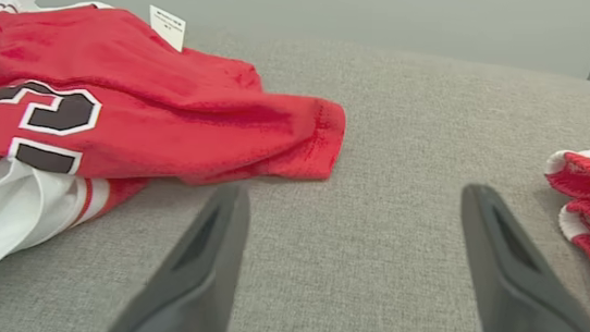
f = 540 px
Depth comparison of the spot at pixel (389, 266) and the spot at pixel (482, 29): the farther is the spot at pixel (482, 29).
As far as I can tell, the spot at pixel (69, 61) is 291 mm from the camera.
The spot at pixel (412, 84) lies at roughly 422 mm from the camera.
The camera's distance to the spot at pixel (488, 166) is greater than its distance to the spot at pixel (81, 188) by 67 mm.
